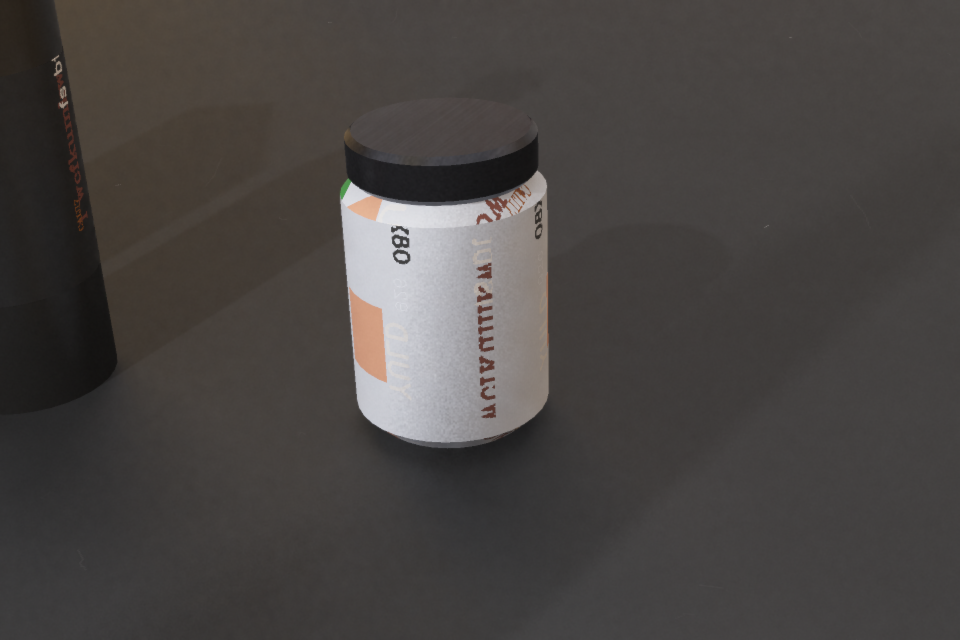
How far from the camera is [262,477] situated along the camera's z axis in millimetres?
411

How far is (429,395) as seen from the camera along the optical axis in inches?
16.06

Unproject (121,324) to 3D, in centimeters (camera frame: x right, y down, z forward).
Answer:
(-13.7, 0.2, 50.8)

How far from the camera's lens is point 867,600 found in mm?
351

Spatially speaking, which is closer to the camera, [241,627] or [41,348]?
[241,627]

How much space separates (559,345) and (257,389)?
10.9 cm

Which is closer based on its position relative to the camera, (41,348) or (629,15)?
(41,348)

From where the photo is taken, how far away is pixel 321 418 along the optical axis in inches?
17.39

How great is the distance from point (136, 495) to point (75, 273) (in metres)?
0.085

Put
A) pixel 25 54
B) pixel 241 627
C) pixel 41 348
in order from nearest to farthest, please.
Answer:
pixel 241 627 → pixel 25 54 → pixel 41 348

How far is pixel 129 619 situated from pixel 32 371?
0.125 metres

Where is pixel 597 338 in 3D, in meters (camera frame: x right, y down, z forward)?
(0.043, 0.007, 0.486)

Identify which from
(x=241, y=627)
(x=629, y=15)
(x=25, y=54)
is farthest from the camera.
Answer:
(x=629, y=15)

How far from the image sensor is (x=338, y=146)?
68.1cm

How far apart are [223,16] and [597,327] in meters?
0.535

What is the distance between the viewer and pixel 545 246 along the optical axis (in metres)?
0.411

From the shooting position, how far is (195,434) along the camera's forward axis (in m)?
0.435

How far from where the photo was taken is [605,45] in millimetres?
834

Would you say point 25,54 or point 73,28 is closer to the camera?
point 25,54

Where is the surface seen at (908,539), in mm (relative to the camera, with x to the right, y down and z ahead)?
(120, 62, 373)

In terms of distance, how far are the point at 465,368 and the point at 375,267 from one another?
0.135 feet

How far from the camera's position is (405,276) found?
0.391m

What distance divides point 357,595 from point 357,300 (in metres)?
0.095
